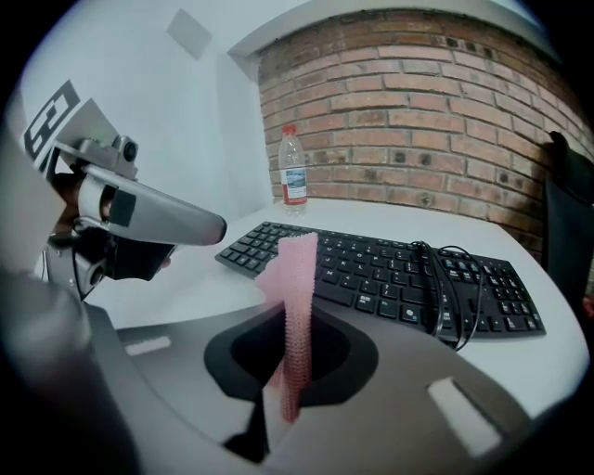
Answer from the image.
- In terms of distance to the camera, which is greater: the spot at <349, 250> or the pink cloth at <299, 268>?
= spot at <349, 250>
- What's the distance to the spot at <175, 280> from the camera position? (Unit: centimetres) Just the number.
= 18.2
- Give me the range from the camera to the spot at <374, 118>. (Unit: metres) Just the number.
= 0.321
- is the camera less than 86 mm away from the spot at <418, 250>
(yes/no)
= no
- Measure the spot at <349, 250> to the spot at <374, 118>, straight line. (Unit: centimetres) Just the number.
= 42.9
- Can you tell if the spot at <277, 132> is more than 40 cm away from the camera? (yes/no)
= yes
